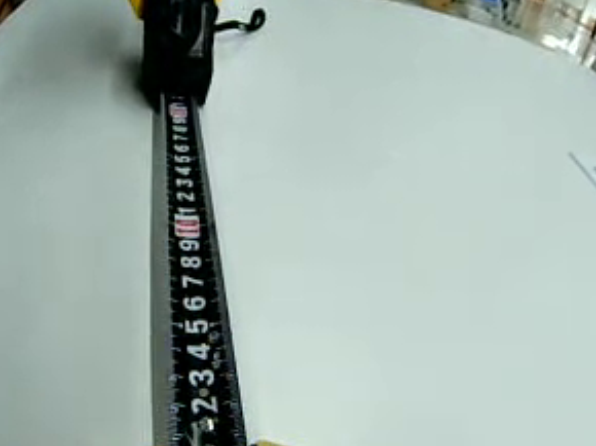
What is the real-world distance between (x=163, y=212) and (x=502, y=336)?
6.83 inches

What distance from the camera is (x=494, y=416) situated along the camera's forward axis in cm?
16.1

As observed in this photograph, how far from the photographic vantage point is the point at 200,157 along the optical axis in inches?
8.81

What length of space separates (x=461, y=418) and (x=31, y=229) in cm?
20.9

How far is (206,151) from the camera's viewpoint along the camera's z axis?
244mm

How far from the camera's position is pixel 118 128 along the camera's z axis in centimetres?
24.8

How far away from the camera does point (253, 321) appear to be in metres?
0.170

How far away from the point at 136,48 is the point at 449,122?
10.71 inches

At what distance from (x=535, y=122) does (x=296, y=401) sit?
38.7cm

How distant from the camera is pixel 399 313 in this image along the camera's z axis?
189 mm

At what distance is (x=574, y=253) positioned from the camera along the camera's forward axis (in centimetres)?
25.5

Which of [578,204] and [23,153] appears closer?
[23,153]

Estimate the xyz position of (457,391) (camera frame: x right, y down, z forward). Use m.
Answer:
(0.070, 0.069, 0.166)

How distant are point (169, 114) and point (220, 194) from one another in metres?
0.067

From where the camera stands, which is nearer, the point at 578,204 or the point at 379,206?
the point at 379,206

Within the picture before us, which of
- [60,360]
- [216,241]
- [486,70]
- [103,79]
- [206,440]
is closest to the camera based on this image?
[206,440]

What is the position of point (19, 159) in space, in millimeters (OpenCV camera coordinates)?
(-157, -38, 210)

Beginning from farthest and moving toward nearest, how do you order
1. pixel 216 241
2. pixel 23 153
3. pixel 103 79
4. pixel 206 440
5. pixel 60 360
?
pixel 103 79, pixel 23 153, pixel 216 241, pixel 60 360, pixel 206 440

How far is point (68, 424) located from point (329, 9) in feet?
1.758

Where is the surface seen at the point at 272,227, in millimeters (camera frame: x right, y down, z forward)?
(-12, 2, 210)

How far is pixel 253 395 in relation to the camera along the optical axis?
14.8 cm

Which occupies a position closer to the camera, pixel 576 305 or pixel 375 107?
pixel 576 305

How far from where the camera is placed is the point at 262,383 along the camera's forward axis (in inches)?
5.98
